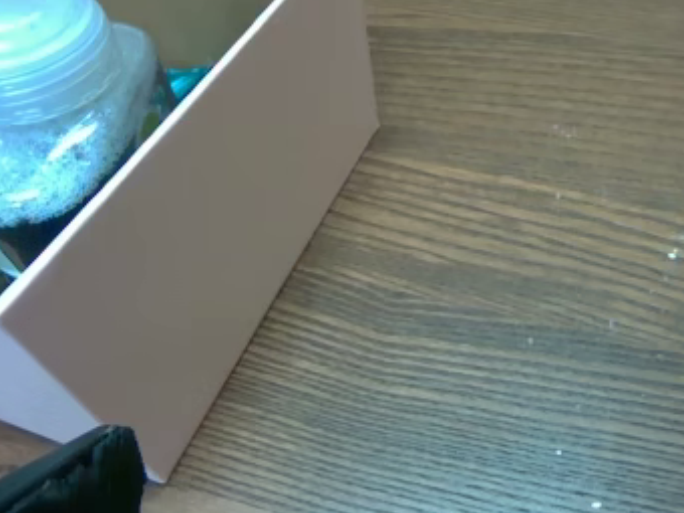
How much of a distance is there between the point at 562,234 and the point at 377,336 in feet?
0.297

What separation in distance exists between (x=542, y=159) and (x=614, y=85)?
0.070 meters

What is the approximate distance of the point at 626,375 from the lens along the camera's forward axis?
22.5cm

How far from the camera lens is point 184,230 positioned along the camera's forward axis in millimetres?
201

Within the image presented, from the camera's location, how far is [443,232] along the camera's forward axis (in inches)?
10.93

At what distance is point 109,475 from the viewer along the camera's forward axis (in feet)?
0.311

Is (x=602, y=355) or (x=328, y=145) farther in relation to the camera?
(x=328, y=145)

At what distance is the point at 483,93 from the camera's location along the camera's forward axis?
330 millimetres

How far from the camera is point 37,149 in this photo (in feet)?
0.590

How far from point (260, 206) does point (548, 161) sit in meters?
0.139

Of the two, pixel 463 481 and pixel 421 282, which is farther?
pixel 421 282

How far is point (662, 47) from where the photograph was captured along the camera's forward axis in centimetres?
33.7

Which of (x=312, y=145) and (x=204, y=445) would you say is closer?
(x=204, y=445)

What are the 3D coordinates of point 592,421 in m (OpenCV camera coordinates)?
(0.086, 0.057, 0.217)

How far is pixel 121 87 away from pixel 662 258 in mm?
208

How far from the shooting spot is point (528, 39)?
13.97 inches

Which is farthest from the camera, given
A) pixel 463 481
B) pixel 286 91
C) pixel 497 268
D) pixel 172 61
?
pixel 172 61

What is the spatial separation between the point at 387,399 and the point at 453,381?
25mm

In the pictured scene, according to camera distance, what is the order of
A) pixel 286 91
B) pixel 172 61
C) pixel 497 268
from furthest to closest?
1. pixel 172 61
2. pixel 497 268
3. pixel 286 91

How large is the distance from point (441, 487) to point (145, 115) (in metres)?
0.147

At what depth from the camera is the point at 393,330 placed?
0.252 m

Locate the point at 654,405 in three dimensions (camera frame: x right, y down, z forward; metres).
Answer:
(0.109, 0.053, 0.217)

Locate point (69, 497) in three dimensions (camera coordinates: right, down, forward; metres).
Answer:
(-0.032, 0.029, 0.086)
